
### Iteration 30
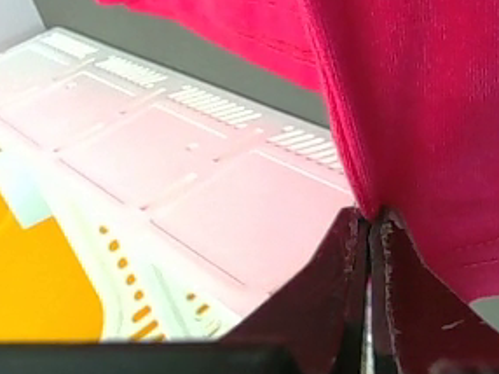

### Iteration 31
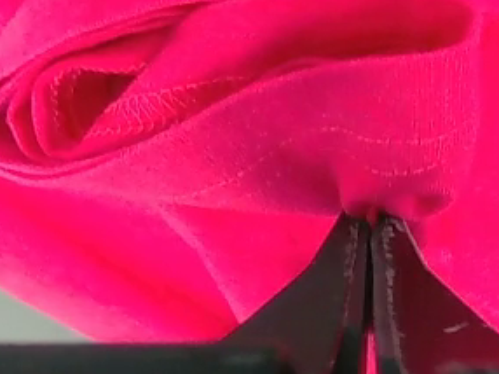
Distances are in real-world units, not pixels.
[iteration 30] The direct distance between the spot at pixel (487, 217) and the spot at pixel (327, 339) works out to 10.3 cm.
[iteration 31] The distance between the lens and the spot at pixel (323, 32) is 12.5 cm.
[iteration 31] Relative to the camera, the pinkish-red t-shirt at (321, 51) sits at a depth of 12.7 cm.
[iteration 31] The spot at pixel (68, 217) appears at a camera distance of 20.3 cm.
